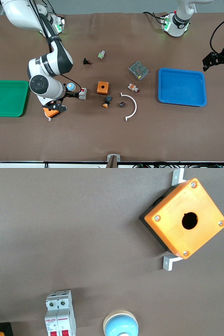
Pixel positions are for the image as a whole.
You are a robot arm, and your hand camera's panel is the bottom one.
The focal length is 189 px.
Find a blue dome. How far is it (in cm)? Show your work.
Position in the image: (121, 327)
Edge pixels: (103, 328), (138, 328)
Size in the image = 138 - 103 = 35 px
Actual size: about 6.1 cm
Distance = focal length * actual size / size in the image = 189 * 6.1 / 35 = 32.9 cm
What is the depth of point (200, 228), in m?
0.25
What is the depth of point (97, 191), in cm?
28.7
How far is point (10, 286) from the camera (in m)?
0.33
